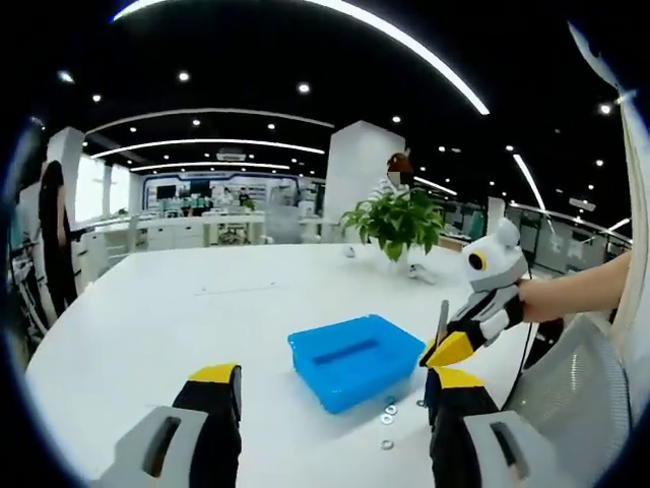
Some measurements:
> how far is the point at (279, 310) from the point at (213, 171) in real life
530.1 cm
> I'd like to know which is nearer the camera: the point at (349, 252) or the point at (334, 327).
The point at (334, 327)
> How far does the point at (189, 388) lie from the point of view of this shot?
6.5 cm
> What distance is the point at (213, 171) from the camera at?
422.0 cm
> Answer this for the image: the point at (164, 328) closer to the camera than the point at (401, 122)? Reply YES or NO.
YES
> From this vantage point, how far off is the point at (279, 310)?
45.0 cm
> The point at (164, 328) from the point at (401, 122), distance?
377.3 cm
